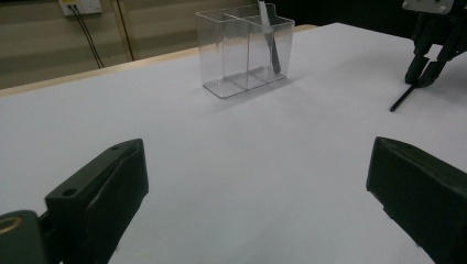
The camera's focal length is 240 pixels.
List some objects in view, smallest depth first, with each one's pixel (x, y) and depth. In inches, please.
1. clear plastic organizer: [238, 53]; 11.9 in
2. gray pen: [269, 33]; 12.3 in

